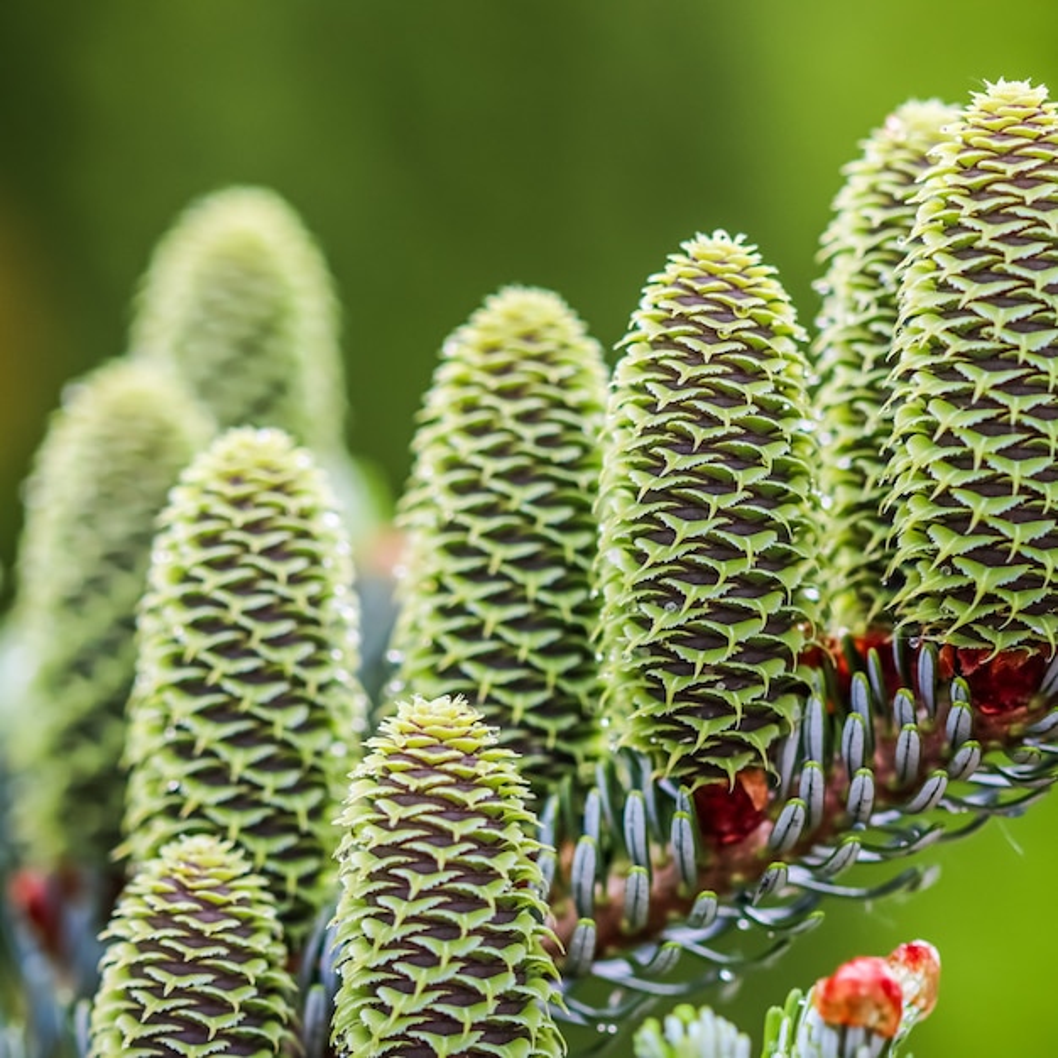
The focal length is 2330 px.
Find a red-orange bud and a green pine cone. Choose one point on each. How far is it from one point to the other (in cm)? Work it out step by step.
Red-orange bud: at (861, 996), depth: about 22.0 cm
Green pine cone: at (705, 516), depth: about 23.3 cm
Gap in the image plane: about 4.8 cm
Depth gap = 23.3 - 22.0 = 1.3 cm
Straight-line distance = sqrt(gap in the image plane^2 + depth gap^2) = sqrt(4.8^2 + 1.3^2) = 5.0 cm
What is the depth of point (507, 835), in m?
0.22
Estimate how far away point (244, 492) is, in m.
0.26
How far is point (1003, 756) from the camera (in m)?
0.24
